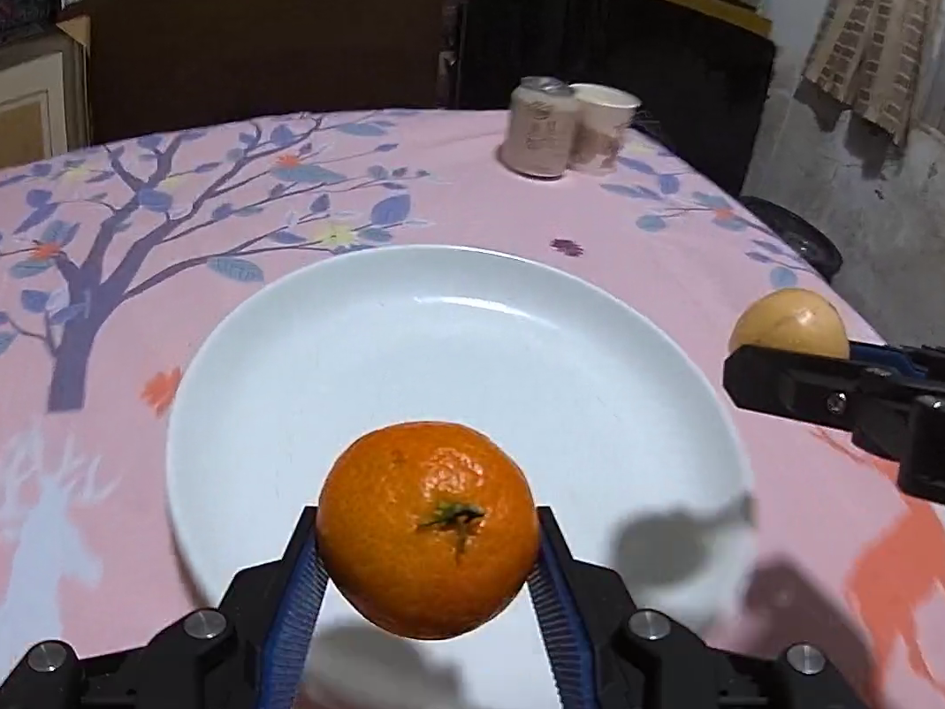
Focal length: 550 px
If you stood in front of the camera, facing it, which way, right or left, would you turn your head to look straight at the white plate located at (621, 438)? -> left
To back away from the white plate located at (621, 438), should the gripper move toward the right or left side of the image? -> left
